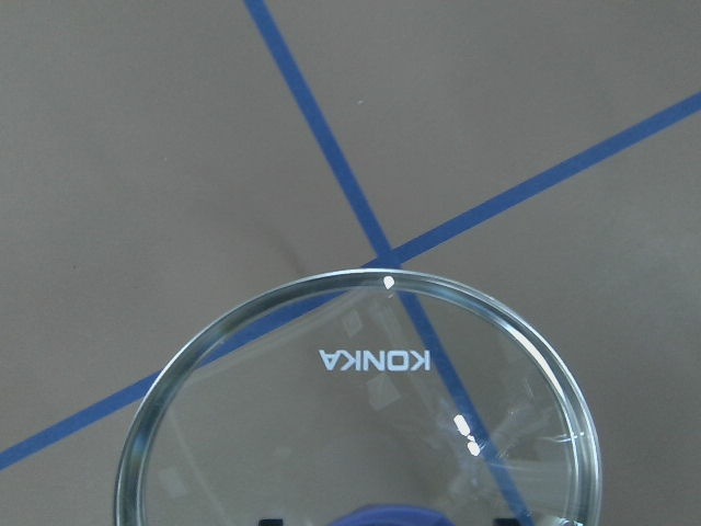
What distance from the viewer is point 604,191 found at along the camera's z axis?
12.38 inches

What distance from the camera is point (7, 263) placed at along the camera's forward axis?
309 mm

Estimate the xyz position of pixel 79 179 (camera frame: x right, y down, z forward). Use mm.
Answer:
(-161, -51, 302)

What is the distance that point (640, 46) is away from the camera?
30.2cm

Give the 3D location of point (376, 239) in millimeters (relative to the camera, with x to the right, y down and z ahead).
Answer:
(16, -16, 313)

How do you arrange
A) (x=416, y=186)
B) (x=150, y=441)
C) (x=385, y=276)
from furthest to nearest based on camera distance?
(x=416, y=186) > (x=385, y=276) > (x=150, y=441)

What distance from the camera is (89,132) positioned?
0.975 ft

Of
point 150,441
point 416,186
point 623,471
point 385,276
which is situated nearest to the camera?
point 150,441

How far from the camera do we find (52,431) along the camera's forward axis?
0.33 meters

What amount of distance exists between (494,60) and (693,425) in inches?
10.83

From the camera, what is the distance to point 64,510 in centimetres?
33.5

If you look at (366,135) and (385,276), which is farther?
(366,135)

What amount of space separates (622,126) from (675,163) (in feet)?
0.14

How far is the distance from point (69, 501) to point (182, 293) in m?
0.16

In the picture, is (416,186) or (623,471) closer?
(416,186)

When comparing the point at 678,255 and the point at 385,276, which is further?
the point at 678,255

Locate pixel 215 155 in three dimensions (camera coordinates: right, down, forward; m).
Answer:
(-0.080, -0.065, 0.302)

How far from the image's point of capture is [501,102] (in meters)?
0.30

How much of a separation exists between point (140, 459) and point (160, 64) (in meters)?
0.21

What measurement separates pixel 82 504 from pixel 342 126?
11.73 inches

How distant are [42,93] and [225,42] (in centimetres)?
11.0

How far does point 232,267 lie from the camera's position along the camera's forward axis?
313 mm

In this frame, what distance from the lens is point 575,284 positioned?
1.059ft
